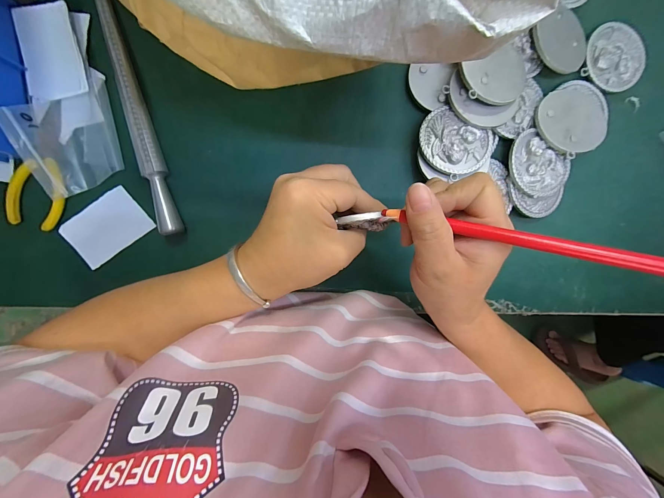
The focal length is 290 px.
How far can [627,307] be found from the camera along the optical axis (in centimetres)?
36.5

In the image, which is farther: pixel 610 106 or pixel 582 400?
pixel 610 106

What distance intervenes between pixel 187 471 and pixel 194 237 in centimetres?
22.5

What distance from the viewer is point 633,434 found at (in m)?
1.125

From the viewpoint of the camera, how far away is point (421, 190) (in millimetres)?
170

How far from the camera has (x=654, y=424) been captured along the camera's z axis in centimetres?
111.5

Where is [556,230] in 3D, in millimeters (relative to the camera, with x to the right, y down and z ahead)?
(271, -22, 344)

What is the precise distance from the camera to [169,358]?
16.7 centimetres

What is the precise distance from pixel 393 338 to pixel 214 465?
5.92 inches

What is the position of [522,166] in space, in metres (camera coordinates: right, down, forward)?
(0.207, -0.090, 0.310)

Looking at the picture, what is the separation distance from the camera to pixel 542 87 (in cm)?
32.5

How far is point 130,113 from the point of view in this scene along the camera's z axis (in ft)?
0.891

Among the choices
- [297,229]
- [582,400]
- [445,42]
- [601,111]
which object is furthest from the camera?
[601,111]

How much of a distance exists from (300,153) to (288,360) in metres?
0.214

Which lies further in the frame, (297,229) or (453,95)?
(453,95)

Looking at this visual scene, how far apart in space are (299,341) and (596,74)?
17.20 inches

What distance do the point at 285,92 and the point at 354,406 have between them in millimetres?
287

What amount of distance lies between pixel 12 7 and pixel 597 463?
0.586 m

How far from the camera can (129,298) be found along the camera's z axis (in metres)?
0.209

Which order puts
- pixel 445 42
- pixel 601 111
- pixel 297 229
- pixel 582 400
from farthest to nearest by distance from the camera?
pixel 601 111 > pixel 582 400 > pixel 297 229 > pixel 445 42

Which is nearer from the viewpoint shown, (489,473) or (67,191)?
(489,473)

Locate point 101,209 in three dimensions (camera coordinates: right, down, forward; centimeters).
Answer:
(-23.4, -4.0, 28.9)

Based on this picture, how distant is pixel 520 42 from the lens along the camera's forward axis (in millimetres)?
311
